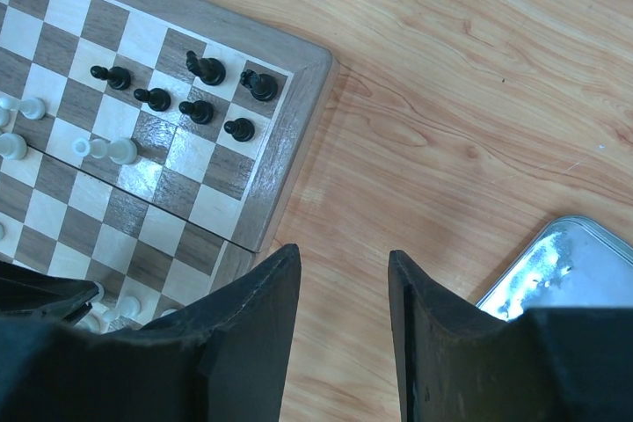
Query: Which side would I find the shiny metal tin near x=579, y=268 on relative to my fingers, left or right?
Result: Right, I think.
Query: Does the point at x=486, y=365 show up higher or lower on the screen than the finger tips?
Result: In the camera image, the point at x=486, y=365 appears lower than the finger tips.
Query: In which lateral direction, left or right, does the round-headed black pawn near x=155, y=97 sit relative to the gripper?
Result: Should be left.
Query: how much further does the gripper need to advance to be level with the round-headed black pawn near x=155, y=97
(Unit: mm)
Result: Roughly 137 millimetres ahead of the tips.
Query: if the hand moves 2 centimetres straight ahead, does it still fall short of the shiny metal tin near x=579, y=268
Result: yep
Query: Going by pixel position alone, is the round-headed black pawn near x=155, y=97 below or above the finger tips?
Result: The round-headed black pawn near x=155, y=97 appears above the finger tips in the picture.
